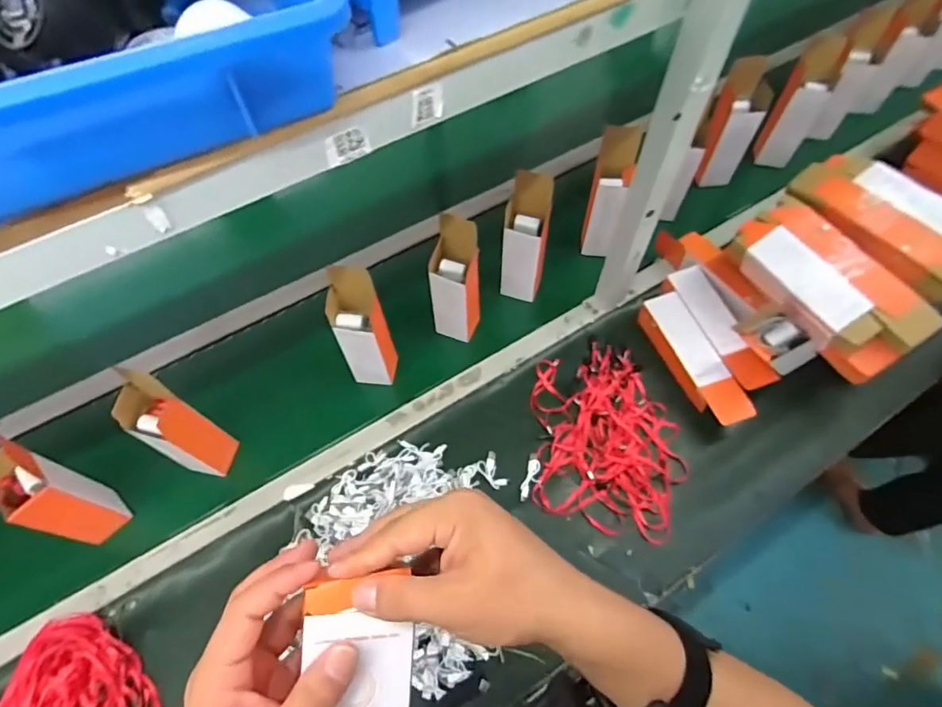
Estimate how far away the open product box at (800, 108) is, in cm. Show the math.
Opposite edges: (838, 32), (766, 166)
Physical size: about 30.7 cm
Apparent size = sqrt((838 - 766)^2 + (166 - 32)^2) = 152 px
Focal length: about 510 px
Distance from the camera = focal length * physical size / apparent size = 510 * 30.7 / 152 = 103.0 cm
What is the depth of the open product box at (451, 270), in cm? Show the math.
Opposite edges: (452, 214), (457, 340)
Physical size: about 20.7 cm
Apparent size = sqrt((457 - 452)^2 + (340 - 214)^2) = 126 px
Distance from the camera = focal length * physical size / apparent size = 510 * 20.7 / 126 = 83.8 cm
